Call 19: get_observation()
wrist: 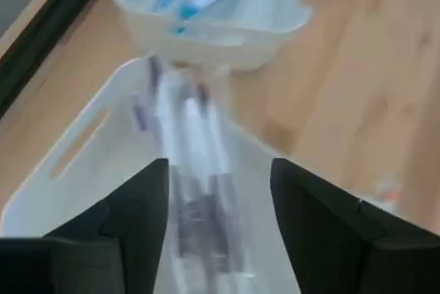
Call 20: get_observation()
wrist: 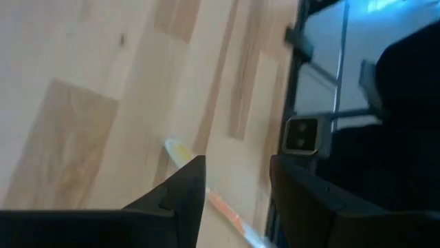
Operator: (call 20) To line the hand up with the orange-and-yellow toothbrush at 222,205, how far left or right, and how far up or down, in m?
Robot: left 0.010, then down 0.097
